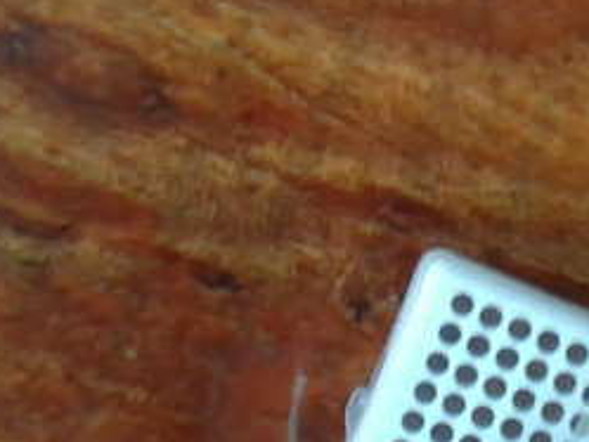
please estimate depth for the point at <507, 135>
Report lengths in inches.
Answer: 16.1 in
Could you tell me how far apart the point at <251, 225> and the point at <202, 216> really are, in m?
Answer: 0.020 m
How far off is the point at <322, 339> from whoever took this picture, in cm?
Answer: 41.5 cm
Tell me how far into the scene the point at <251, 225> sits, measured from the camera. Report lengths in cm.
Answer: 41.8 cm
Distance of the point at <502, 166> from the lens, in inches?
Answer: 16.1 in
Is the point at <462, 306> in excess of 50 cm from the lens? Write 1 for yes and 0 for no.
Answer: 0
